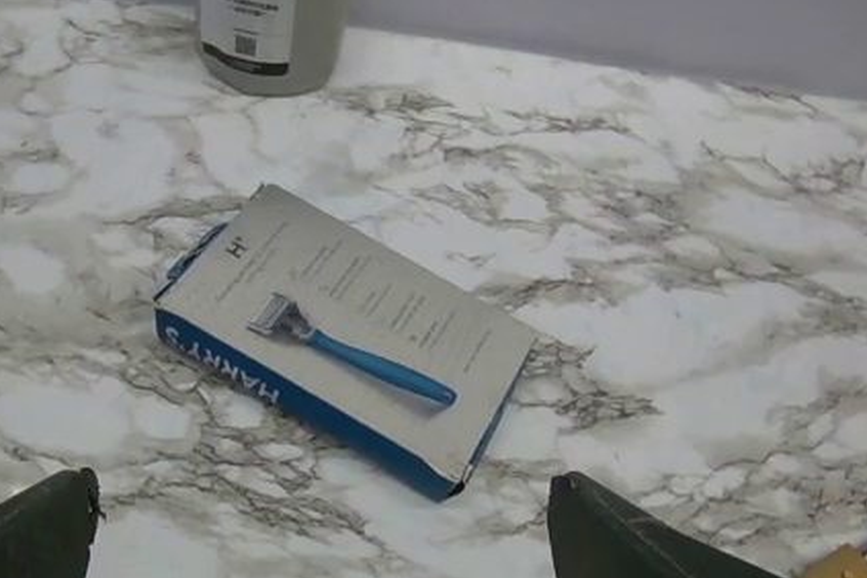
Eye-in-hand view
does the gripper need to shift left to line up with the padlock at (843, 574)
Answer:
nope
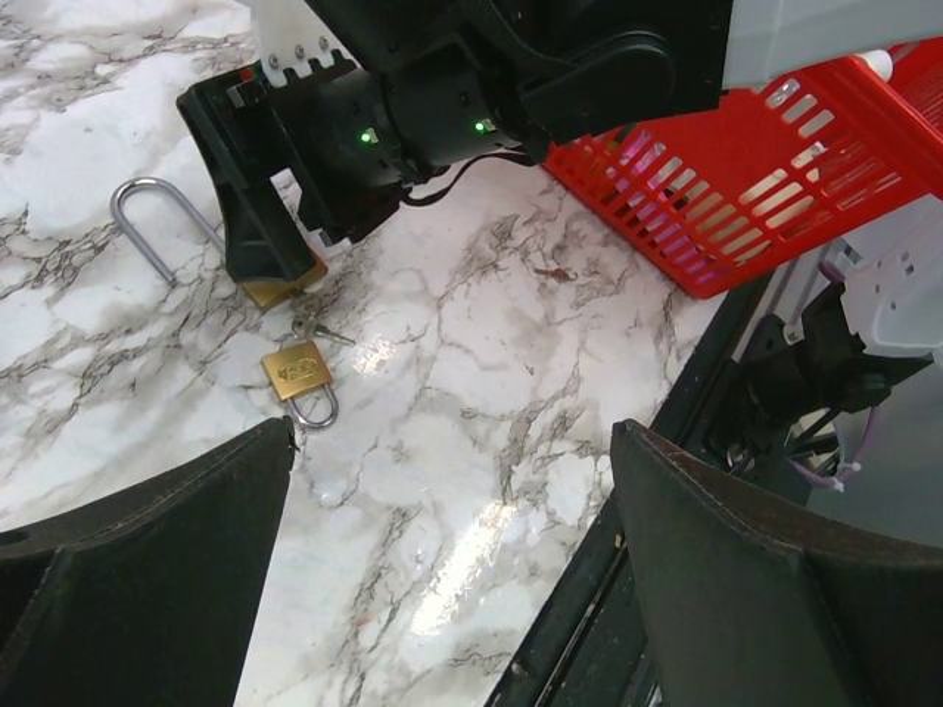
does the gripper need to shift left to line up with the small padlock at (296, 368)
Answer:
yep
